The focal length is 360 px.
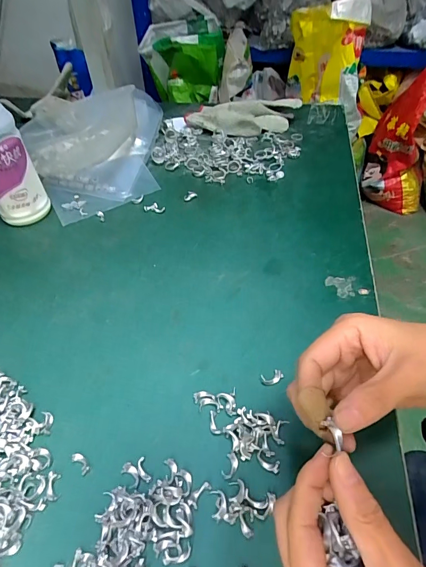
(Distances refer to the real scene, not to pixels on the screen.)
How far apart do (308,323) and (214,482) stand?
0.17 metres

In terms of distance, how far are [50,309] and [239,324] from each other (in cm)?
20.8

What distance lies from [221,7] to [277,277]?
1.57 meters

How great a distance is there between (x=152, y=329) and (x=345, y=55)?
1367 millimetres

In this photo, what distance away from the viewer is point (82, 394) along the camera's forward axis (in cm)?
32.3

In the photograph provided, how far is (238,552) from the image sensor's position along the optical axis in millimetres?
243

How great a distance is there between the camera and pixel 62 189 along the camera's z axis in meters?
0.54

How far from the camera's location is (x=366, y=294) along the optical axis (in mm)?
385

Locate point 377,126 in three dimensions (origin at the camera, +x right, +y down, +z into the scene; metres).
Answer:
(0.726, -0.693, 1.576)

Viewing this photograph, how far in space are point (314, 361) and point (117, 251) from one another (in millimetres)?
310

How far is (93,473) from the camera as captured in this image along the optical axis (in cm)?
28.0

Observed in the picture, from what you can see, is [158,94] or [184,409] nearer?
[184,409]

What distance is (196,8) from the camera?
1.47m

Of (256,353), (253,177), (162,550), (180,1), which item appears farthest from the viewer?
(180,1)

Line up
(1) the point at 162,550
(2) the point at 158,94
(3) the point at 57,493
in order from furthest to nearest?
(2) the point at 158,94, (3) the point at 57,493, (1) the point at 162,550

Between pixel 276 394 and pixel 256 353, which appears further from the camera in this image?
pixel 256 353

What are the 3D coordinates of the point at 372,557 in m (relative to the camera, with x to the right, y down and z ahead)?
(0.069, 0.119, 0.155)

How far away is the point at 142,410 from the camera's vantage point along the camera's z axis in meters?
0.31

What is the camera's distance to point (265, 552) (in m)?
0.24

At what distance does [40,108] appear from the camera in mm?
656

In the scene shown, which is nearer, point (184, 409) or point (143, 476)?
point (143, 476)

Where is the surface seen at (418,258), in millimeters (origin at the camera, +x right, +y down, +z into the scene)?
(842, -104, 1463)

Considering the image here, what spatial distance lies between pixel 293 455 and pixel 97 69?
2.237 ft
